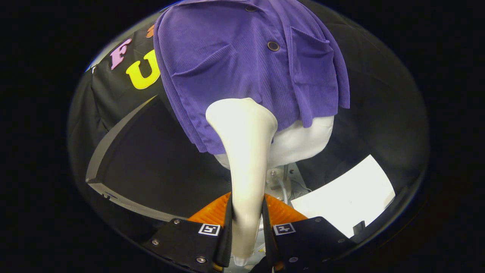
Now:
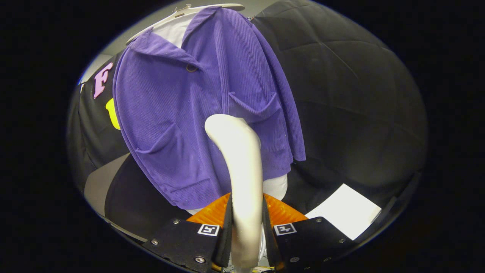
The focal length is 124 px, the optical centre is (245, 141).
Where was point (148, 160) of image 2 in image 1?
[185, 85]
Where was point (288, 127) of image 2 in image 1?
[337, 71]
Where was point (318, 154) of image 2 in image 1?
[349, 120]
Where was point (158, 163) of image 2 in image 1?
[198, 87]
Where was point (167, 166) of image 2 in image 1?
[210, 90]
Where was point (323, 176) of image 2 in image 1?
[349, 145]
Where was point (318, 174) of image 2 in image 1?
[345, 142]
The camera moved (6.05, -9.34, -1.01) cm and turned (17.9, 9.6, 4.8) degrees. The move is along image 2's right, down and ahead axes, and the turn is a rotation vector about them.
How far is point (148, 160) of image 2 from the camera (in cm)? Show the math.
Match in image 1: (185, 85)
Lens distortion: too large to triangulate
Estimated depth ~ 19.9 cm
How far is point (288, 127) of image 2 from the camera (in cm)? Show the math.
Match in image 1: (337, 71)
Lens distortion: too large to triangulate
Estimated depth ~ 26.5 cm
